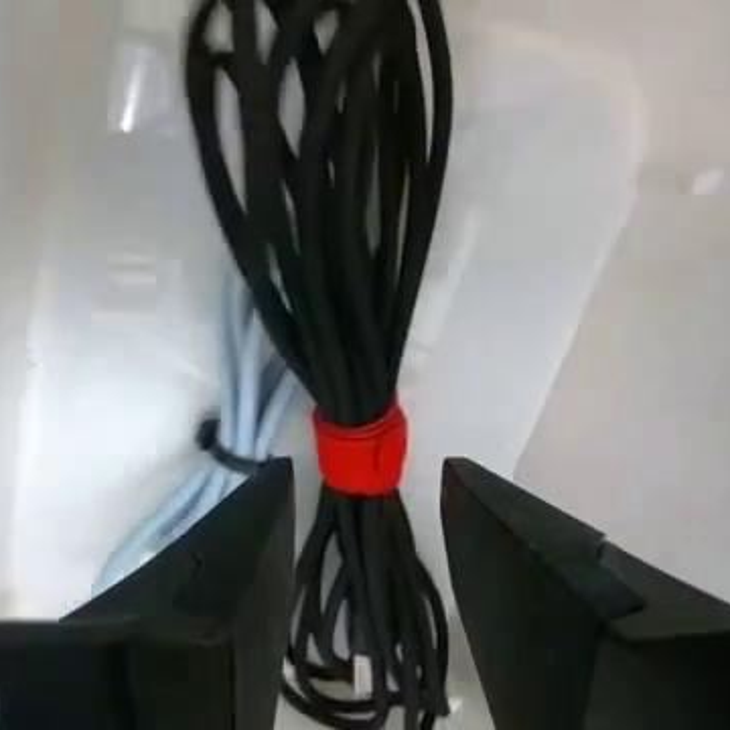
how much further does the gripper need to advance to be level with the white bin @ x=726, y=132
About 5.8 centimeters, forward only.
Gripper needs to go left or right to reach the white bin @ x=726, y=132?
Going by the photo, right.
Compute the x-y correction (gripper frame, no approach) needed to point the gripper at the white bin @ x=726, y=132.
The gripper should go 8.1 centimeters to the right and 5.4 centimeters up.
